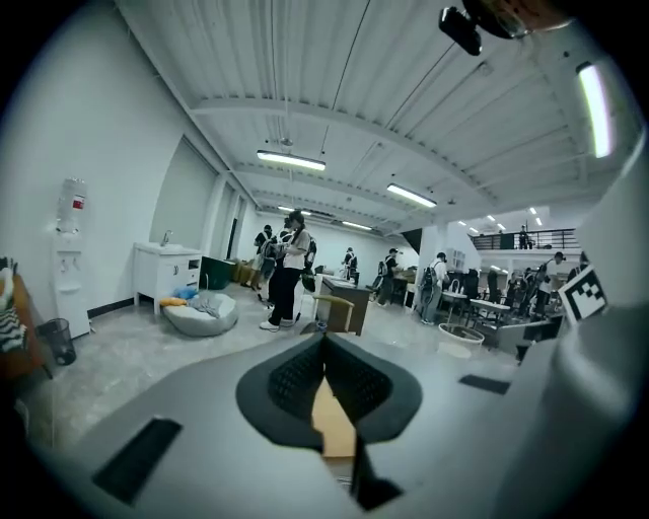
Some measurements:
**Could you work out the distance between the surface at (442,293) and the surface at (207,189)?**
My estimate is 19.1 ft.

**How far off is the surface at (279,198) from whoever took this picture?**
Around 15.2 ft.

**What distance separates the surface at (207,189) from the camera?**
9.1 ft from the camera.

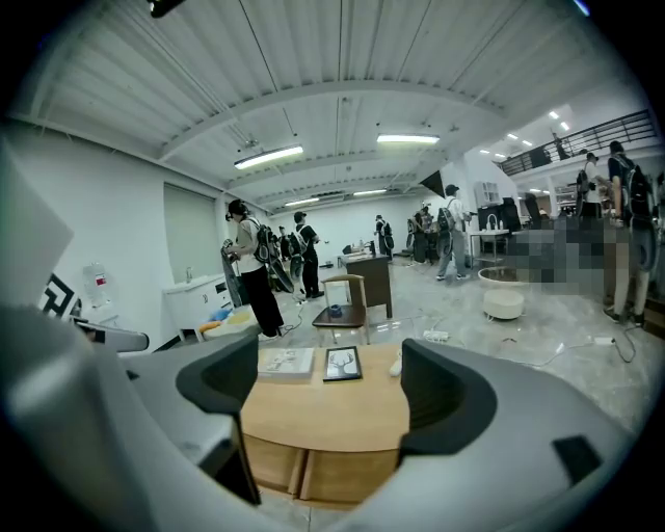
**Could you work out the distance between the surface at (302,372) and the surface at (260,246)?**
My estimate is 4.3 ft.

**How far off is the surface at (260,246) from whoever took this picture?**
Around 5.1 ft.

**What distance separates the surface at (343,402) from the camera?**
1.4 ft from the camera.

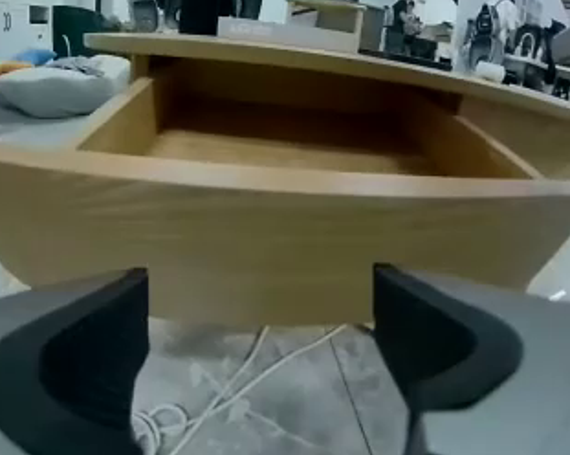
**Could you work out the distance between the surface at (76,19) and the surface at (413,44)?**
My estimate is 16.0 ft.

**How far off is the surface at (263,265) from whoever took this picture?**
Around 0.4 ft.

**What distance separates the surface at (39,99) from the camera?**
3.2 ft from the camera.

